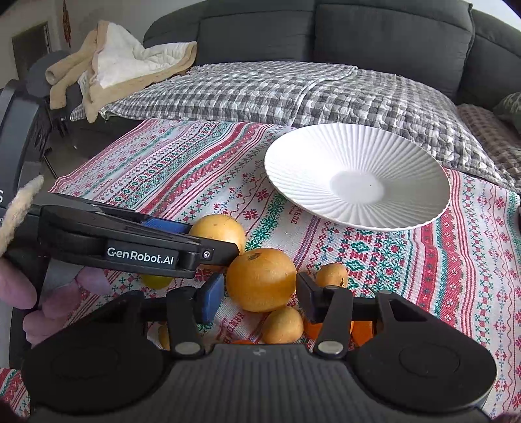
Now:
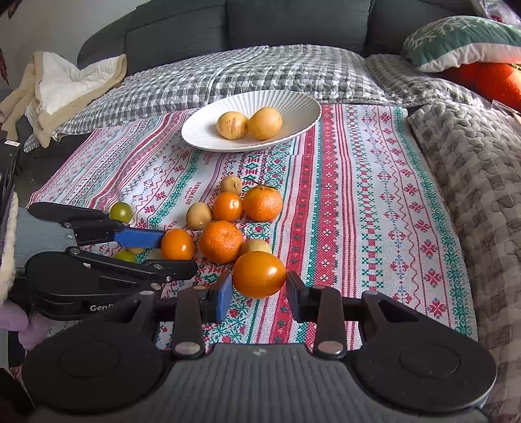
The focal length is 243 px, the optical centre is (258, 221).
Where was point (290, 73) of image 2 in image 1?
[399, 112]
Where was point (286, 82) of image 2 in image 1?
[395, 122]
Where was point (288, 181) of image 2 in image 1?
[406, 286]
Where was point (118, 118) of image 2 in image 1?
[177, 112]
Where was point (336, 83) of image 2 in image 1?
[451, 140]
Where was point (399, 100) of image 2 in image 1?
[511, 181]
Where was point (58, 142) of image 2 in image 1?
[105, 120]
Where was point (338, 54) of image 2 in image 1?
[434, 97]
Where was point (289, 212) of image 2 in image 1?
hidden
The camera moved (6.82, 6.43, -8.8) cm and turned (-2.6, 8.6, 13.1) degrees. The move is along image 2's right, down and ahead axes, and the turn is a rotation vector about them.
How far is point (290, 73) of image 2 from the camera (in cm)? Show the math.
Match in image 1: (399, 112)
Lens distortion: too large to triangulate
Estimated depth ~ 42.1 cm
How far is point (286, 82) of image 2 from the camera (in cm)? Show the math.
Match in image 1: (395, 122)
Lens distortion: too large to triangulate
Estimated depth ~ 41.6 cm
